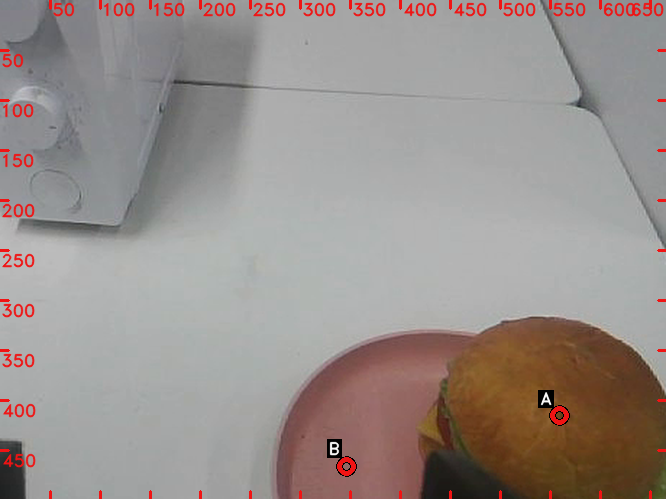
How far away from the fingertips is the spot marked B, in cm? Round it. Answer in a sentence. The separation between the fingertips and the spot marked B measures 27 centimetres.
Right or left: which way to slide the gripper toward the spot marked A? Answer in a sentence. Relative to the gripper, the spot marked A is on the right.
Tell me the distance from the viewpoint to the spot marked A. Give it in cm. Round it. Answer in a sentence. The picture puts the spot marked A at a depth of 29 centimetres.
